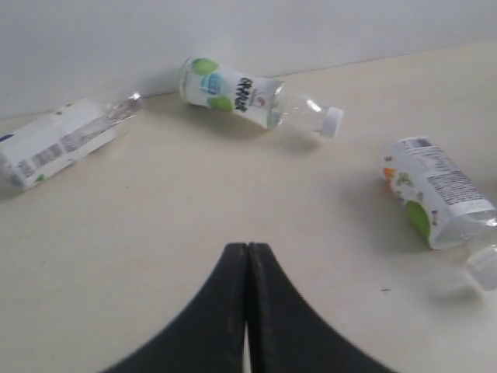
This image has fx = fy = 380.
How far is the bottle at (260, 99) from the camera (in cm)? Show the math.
True size ≈ 22.7 cm
Edges: (180, 73), (339, 126)
Size in pixels = sqrt((339 - 180)^2 + (126 - 73)^2) = 168 px
Distance = focal length * true size / size in pixels = 380 * 22.7 / 168 = 51.3 cm
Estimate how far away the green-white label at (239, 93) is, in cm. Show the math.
True size ≈ 14.0 cm
Edges: (181, 76), (276, 105)
Size in pixels = sqrt((276 - 181)^2 + (105 - 76)^2) = 99 px
Distance = focal length * true size / size in pixels = 380 * 14.0 / 99 = 53.7 cm
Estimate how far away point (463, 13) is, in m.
0.702
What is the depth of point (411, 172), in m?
0.413
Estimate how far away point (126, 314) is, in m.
0.342
